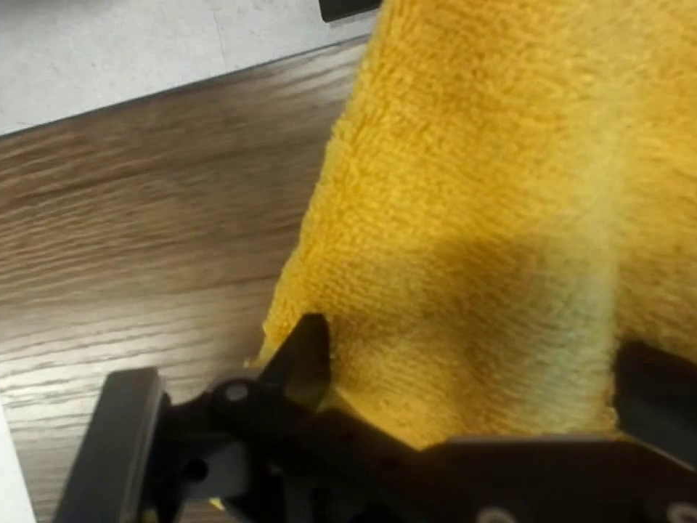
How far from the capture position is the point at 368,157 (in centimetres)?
13.9

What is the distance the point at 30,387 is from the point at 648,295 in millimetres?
199

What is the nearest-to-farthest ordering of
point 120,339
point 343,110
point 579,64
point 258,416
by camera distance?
1. point 258,416
2. point 579,64
3. point 343,110
4. point 120,339

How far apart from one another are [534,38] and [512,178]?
0.109 feet

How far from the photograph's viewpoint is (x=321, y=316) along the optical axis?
0.147 meters

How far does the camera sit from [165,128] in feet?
0.535

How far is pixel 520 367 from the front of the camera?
13.7 centimetres

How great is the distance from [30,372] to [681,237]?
0.206 m

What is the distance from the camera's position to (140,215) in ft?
0.558

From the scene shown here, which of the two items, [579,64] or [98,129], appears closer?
[579,64]

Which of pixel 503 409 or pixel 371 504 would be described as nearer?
pixel 371 504

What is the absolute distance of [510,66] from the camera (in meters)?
0.128

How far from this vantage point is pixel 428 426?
0.144 m

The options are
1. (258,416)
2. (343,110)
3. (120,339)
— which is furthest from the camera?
(120,339)

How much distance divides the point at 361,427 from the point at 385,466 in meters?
0.011

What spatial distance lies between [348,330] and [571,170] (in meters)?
0.071

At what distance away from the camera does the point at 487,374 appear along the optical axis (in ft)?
0.458

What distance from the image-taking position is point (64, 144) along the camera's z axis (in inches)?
6.82

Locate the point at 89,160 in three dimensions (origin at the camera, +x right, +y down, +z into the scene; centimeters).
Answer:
(-8.1, -3.2, 17.2)

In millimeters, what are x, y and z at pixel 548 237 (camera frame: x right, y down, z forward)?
(50, -6, 131)

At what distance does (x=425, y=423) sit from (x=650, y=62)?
0.107 metres

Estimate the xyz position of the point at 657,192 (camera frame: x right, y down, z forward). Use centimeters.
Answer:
(7.6, -1.7, 12.7)

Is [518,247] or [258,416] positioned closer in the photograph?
[258,416]
